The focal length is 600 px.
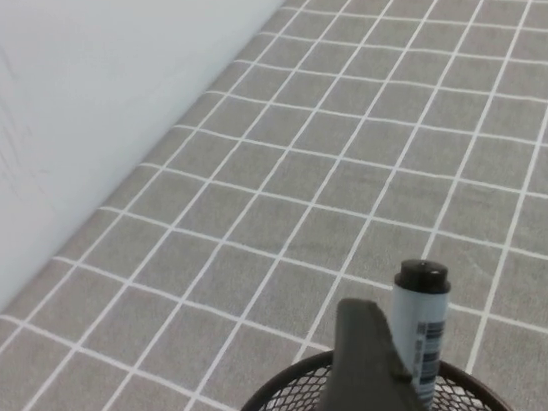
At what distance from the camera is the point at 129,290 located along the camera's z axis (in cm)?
35.4

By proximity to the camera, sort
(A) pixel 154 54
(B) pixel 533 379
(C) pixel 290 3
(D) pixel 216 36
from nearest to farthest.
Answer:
(B) pixel 533 379 < (A) pixel 154 54 < (D) pixel 216 36 < (C) pixel 290 3

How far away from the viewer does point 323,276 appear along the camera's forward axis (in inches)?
13.46

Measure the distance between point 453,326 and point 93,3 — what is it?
282 mm

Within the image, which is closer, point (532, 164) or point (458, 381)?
point (458, 381)

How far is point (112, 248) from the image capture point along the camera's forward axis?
1.251 ft

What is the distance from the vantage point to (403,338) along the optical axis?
0.559ft

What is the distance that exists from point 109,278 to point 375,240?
161mm

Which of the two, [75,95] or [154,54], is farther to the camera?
[154,54]

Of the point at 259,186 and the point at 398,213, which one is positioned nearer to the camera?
the point at 398,213

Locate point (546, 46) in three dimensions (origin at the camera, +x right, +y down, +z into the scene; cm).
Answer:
(20.6, -12.1, 47.3)

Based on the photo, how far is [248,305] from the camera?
0.334 m

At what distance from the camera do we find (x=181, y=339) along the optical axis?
0.323 metres

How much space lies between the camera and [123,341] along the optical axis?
1.076ft

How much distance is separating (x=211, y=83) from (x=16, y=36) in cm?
19.7

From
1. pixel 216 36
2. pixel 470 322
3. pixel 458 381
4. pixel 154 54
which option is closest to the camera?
pixel 458 381

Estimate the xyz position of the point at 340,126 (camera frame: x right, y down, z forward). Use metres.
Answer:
(0.048, -0.057, 0.439)

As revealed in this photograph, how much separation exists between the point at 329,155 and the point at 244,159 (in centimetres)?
6.0

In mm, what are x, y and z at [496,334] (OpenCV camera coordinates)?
(109, 63, 301)

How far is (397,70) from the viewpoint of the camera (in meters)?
0.479

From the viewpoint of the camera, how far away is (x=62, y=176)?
15.15 inches

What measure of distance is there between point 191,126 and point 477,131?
0.675ft

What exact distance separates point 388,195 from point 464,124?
8.5 centimetres
